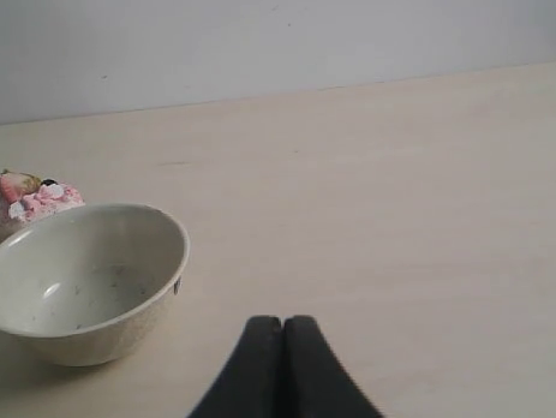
the surface at 531,351 ↔ the surface at 530,394 distance	3.1 cm
the surface at 396,312 / the surface at 497,31 distance	42.7 cm
depth offset the surface at 396,312 relative to the surface at 280,416	27.4 cm
the surface at 497,31 distance from viewpoint	66.2 cm
far object the surface at 549,149 vs the surface at 338,275	the surface at 549,149
